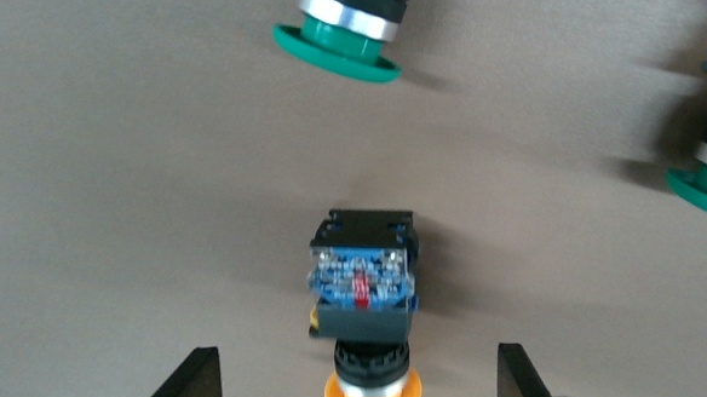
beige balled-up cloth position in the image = No beige balled-up cloth in this image
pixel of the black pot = Black pot not found
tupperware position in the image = No tupperware in view
